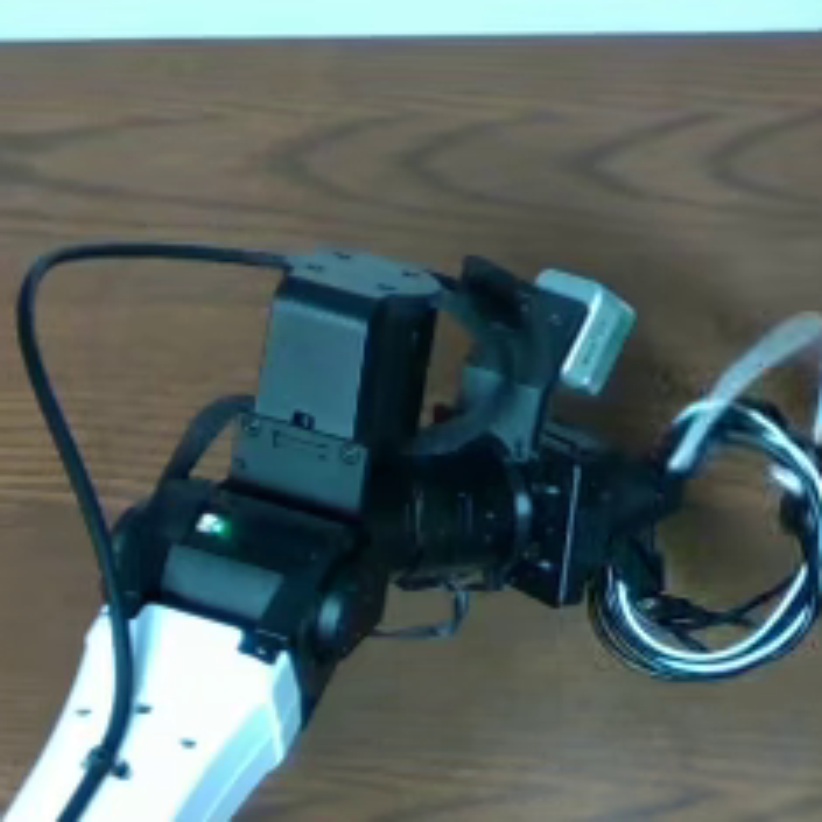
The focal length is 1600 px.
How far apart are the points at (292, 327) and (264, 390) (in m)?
0.026
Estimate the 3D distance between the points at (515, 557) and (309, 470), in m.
0.117
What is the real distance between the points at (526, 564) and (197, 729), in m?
0.203
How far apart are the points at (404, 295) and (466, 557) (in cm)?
11.9
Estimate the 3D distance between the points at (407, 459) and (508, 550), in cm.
5.9
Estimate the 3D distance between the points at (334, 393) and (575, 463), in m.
0.112
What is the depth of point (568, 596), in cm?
64.3
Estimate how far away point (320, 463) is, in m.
0.564
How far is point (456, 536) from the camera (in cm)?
62.5
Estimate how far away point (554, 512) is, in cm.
64.1
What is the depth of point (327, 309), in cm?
54.2
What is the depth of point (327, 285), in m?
0.549
